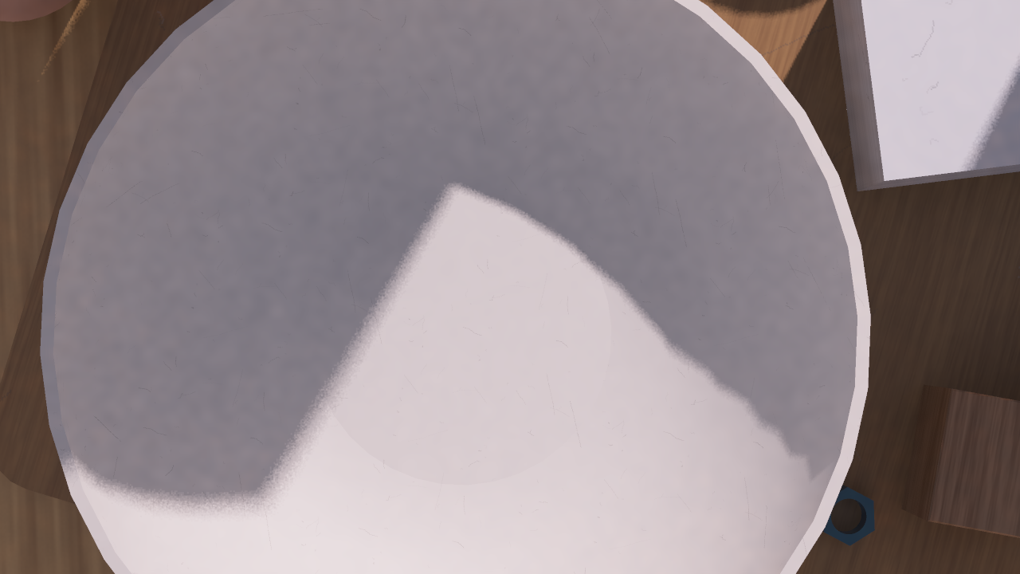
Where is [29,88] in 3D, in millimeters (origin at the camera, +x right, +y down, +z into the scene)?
(-124, -51, 508)

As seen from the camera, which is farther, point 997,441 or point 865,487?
point 865,487

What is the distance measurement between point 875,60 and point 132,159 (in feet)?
0.58

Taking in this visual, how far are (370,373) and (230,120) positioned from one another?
7.3 centimetres

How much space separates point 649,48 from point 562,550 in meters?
0.13

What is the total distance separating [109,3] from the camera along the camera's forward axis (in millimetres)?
508

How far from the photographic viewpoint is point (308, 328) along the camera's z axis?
1.641ft

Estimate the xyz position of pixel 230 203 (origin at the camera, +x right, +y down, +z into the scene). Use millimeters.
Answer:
(-69, -21, 491)

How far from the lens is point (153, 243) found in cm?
48.1

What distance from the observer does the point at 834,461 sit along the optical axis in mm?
450

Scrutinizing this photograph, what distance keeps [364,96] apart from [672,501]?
0.415 feet

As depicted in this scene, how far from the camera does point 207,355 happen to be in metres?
0.49

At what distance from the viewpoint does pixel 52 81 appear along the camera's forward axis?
50.8 centimetres

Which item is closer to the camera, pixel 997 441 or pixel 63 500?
pixel 997 441

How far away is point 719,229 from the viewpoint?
48.8 centimetres

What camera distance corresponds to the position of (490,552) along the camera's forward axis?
1.627ft
